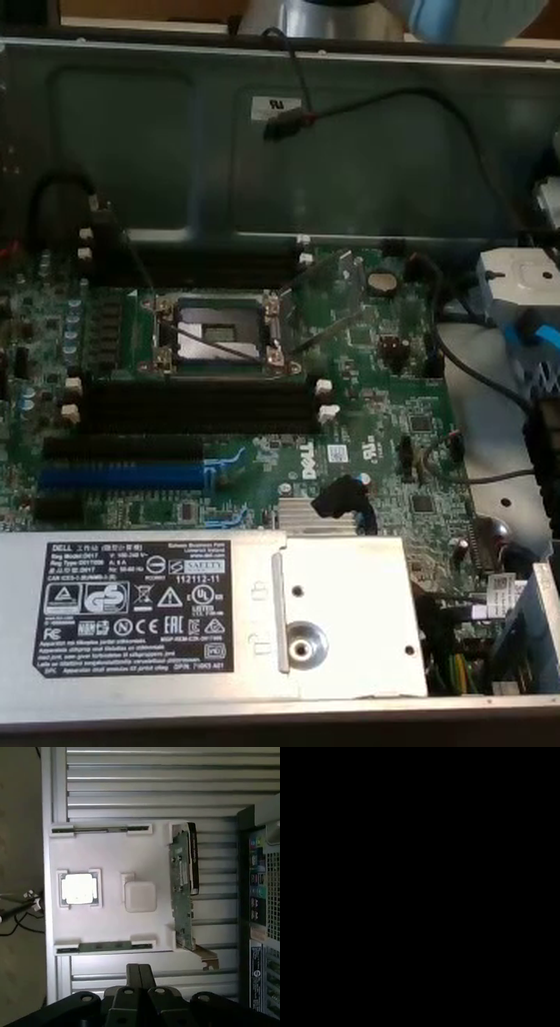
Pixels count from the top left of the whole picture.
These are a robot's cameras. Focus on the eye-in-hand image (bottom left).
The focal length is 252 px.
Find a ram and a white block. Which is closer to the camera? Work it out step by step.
Ram: at (105, 946), depth ≈ 36.2 cm
White block: at (140, 897), depth ≈ 23.2 cm
Depths: 23.2 < 36.2
Closer to the camera: white block
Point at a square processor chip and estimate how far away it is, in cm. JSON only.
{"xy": [78, 890], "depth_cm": 35.9}
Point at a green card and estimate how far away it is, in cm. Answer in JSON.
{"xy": [179, 892], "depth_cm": 33.4}
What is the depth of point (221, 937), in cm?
39.1
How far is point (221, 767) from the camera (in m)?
0.388
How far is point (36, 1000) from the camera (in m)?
1.227
